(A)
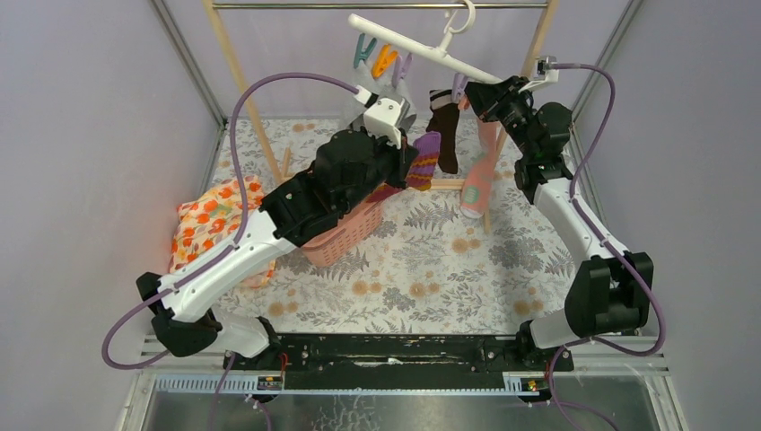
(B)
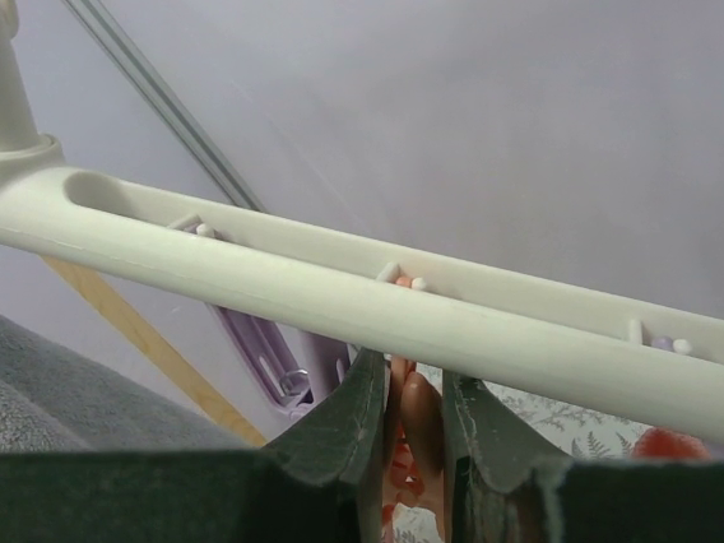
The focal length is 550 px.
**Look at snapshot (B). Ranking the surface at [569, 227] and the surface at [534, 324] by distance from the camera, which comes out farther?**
The surface at [569, 227].

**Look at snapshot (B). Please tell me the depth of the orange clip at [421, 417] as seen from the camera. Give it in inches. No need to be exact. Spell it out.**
Four inches.

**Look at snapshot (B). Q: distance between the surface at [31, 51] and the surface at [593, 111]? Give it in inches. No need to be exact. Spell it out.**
Twenty-seven inches.

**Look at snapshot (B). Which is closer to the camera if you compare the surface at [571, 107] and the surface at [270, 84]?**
The surface at [571, 107].

